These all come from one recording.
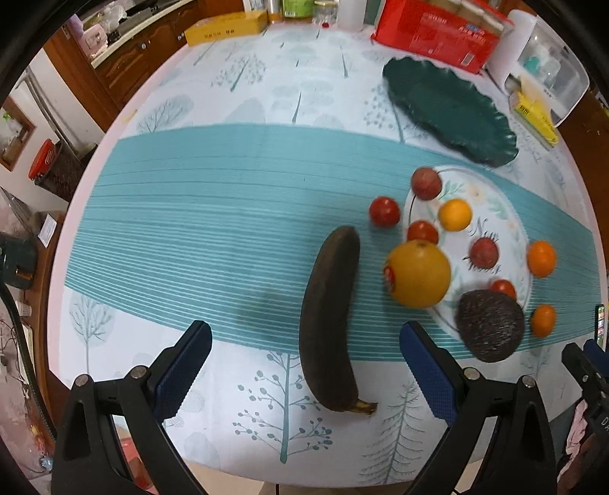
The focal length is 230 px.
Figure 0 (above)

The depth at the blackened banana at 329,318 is 6.0 inches.
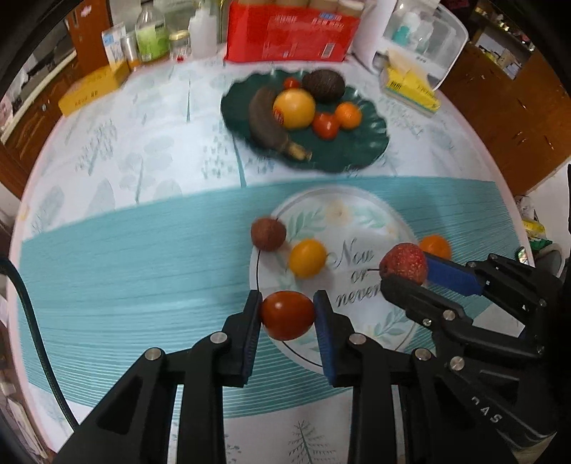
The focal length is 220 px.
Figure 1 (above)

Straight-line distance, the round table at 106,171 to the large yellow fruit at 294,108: 10.3 inches.
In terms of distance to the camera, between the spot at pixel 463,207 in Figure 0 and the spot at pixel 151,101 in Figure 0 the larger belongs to the spot at pixel 151,101 in Figure 0.
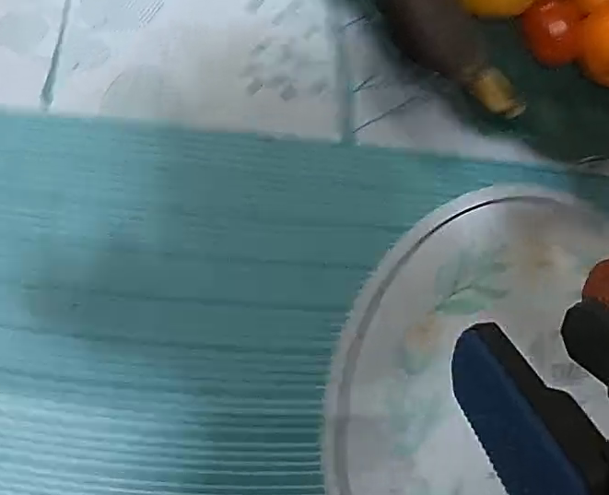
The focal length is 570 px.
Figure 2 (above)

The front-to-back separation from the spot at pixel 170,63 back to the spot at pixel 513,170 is 1.3 inches.
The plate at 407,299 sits 9.0 inches from the camera.
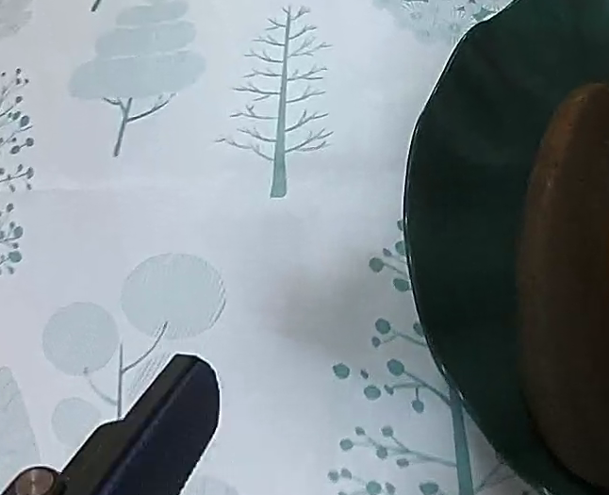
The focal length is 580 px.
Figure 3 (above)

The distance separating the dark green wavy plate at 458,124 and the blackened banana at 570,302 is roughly 3.0 inches.
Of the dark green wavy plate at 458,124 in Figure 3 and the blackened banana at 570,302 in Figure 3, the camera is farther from the dark green wavy plate.
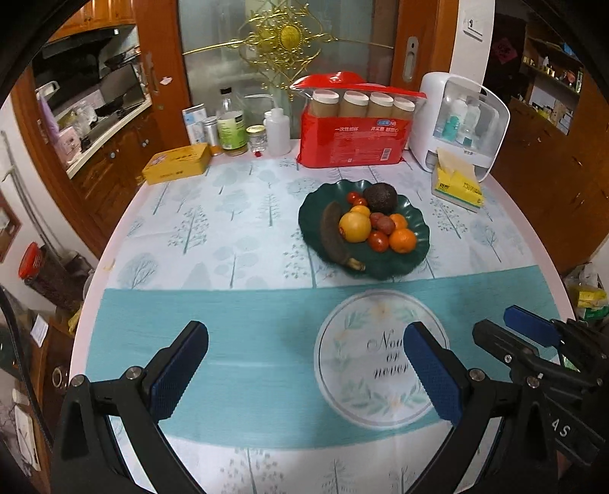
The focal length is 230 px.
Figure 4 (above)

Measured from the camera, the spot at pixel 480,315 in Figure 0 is 5.4 inches away.
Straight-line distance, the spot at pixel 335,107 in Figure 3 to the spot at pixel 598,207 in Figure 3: 4.5 inches.
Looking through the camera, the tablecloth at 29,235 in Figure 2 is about 7.6 inches away.
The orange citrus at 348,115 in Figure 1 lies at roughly 10.0 inches from the camera.
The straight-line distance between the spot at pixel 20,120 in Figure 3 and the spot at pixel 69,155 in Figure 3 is 1.8 inches.
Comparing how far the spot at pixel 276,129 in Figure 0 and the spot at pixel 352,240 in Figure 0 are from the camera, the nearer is the spot at pixel 352,240 in Figure 0.
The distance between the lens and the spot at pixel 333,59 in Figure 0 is 12.3 inches.
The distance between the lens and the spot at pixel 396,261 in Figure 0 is 6.2 inches.
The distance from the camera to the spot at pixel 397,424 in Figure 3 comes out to 7.4 inches.
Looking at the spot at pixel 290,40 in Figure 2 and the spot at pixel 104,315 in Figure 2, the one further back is the spot at pixel 290,40 in Figure 2.
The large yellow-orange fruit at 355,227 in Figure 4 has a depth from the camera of 14.3 inches.
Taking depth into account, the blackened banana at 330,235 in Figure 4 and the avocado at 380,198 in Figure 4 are 5.2 inches apart.
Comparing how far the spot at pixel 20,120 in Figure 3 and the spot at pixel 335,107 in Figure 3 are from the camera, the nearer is the spot at pixel 335,107 in Figure 3.
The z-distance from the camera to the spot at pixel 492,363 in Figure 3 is 6.5 inches.
